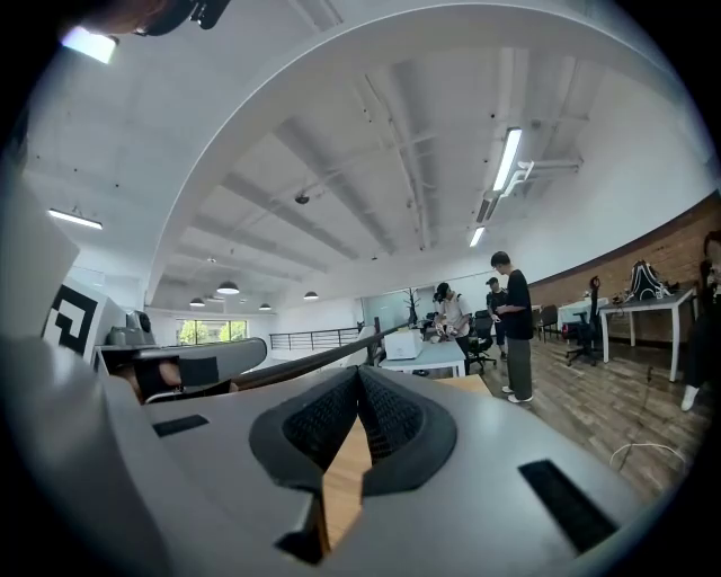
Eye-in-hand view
Q: Please report the distance between the lens and point (364, 269). Use m.
A: about 6.63 meters
Q: the depth at point (403, 358), in m?
A: about 1.60 meters
Q: does point (304, 216) sit closer to the lens than point (393, 364) does
A: no
Q: Camera distance of point (462, 212), in m?
A: about 3.62 meters
Q: What's the camera's distance to point (276, 319), in m?
A: about 7.72 meters
Q: Compute the depth of point (460, 175) in camera coordinates. Use m.
A: about 2.49 meters
